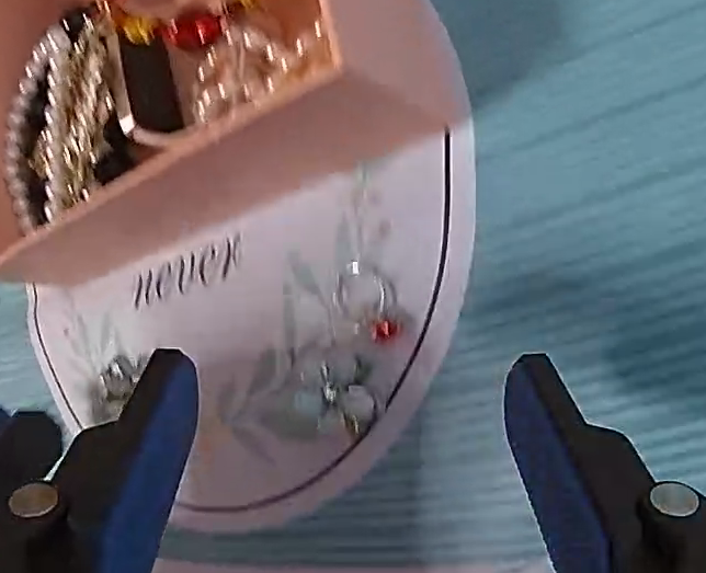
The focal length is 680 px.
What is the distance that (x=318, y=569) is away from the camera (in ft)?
0.57

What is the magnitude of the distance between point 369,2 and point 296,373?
9.7 centimetres

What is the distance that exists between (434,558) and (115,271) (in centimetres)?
14.5

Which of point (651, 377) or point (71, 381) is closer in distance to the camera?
point (651, 377)

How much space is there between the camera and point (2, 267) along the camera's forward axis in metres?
0.20

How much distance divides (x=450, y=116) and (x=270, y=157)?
4.4 cm

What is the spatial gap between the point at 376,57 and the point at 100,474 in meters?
0.09

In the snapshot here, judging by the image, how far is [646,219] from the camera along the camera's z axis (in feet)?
0.43

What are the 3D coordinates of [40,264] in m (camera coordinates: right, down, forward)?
(-0.104, -0.005, 0.207)

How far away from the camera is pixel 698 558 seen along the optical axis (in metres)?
0.07

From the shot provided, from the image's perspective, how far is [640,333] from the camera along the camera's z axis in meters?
0.13

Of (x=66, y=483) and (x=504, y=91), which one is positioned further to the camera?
(x=504, y=91)

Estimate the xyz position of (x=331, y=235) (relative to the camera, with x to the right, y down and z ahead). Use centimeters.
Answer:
(-0.6, -1.3, 17.6)

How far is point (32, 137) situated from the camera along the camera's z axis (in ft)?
0.79

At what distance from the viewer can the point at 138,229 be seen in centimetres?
19.1

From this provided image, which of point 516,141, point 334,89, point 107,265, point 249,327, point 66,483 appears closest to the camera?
point 66,483

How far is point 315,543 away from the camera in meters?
0.17

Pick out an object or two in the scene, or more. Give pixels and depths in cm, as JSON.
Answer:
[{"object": "pink open drawer box", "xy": [154, 220], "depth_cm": 18.7}, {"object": "red bead", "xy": [386, 329], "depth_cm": 16.6}]
